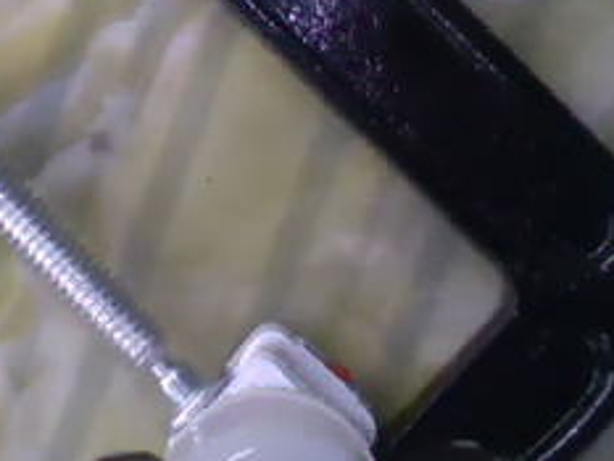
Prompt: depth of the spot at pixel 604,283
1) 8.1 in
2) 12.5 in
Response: 2

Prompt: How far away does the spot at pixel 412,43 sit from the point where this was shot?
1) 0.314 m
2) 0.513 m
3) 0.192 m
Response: 1

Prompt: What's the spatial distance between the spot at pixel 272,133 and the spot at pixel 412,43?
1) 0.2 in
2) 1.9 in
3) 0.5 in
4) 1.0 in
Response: 2

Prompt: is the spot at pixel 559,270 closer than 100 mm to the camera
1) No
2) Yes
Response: 1

